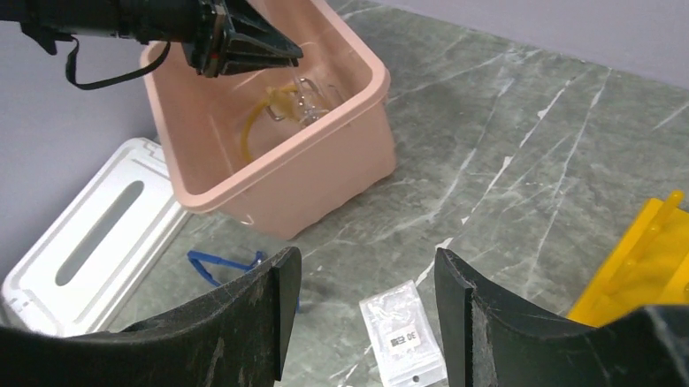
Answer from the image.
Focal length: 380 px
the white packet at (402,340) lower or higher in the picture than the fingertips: lower
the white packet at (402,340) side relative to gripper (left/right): right
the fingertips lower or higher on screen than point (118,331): higher
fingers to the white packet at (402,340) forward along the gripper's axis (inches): 2
